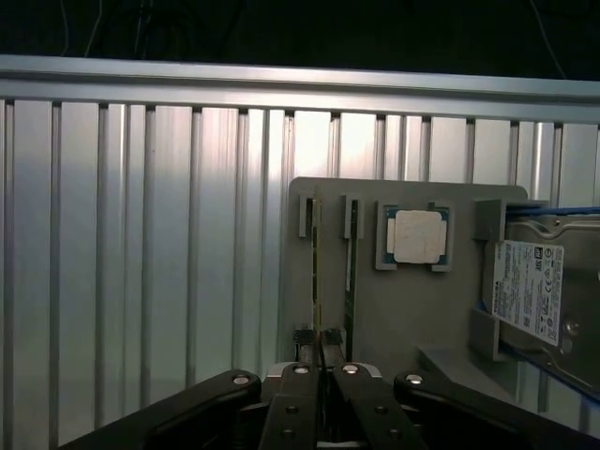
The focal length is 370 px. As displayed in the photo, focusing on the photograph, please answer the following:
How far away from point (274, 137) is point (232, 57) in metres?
0.938

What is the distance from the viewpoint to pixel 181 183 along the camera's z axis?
12.49 inches

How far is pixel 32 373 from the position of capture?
0.318 m

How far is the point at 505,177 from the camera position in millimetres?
324

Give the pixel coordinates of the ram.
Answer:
(317, 271)

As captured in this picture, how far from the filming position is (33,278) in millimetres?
316

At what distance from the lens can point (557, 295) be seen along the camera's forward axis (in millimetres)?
224

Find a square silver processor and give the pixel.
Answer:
(418, 233)

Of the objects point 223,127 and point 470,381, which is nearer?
point 470,381

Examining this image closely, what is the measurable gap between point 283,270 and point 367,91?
6.78 inches

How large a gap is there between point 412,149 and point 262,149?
0.131 meters

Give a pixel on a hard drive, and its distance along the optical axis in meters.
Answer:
(529, 291), 0.250 meters

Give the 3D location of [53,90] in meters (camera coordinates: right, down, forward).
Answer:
(-0.210, -0.120, 0.313)

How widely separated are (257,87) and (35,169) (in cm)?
20.4

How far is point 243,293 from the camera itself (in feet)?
1.051

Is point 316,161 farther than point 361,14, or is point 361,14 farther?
point 361,14

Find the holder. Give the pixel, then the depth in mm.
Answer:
(402,308), 316 mm

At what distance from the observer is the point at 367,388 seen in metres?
0.096

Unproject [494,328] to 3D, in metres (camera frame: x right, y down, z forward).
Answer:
(0.151, 0.076, 0.282)

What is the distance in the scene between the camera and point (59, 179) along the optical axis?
316 mm
